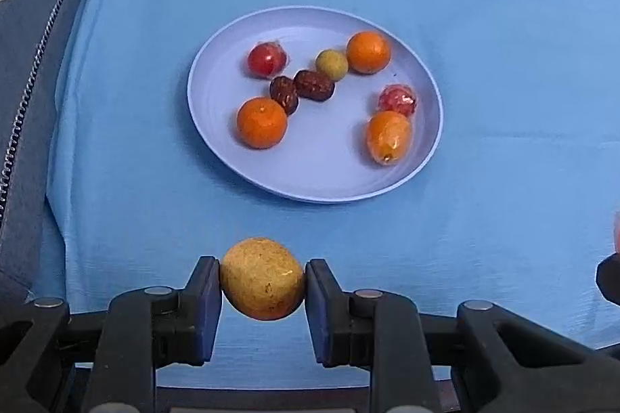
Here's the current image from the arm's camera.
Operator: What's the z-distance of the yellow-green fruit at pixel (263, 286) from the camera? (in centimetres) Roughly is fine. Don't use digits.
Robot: fourteen centimetres
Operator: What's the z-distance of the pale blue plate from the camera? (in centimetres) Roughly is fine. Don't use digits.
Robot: thirty-seven centimetres
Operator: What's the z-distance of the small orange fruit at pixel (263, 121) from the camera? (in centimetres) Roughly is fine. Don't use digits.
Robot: thirty-six centimetres
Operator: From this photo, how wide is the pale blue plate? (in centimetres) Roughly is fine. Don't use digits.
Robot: twenty centimetres
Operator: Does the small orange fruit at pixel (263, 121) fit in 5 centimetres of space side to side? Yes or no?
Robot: yes
